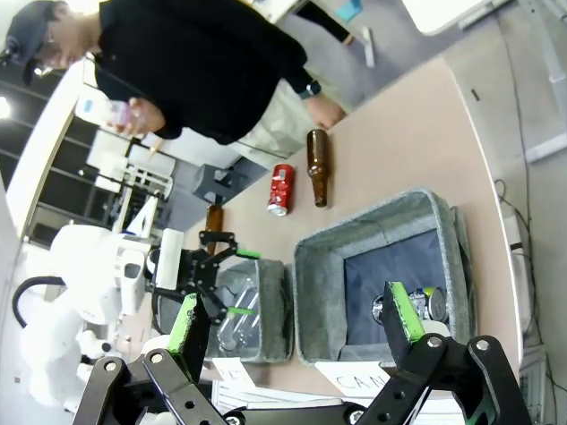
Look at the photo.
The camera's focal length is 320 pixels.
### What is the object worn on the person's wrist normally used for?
Telling the time

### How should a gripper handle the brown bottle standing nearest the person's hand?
It should grasp the bottle firmly but gently around its body, as it may be made of breakable glass.

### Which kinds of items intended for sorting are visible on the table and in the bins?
Drink cans, brown bottles and clear plastic bottles

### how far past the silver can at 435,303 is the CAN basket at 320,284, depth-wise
Approximately 19.8 cm

